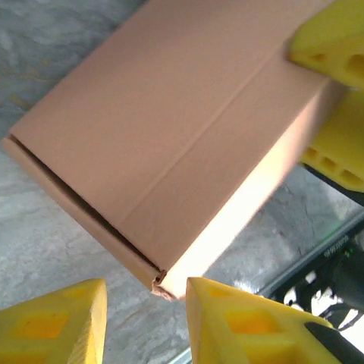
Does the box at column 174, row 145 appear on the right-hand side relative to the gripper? Yes.
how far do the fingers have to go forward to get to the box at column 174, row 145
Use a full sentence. In the pointing direction, the distance still to close between the jaws and the box at column 174, row 145 is 4.1 cm.
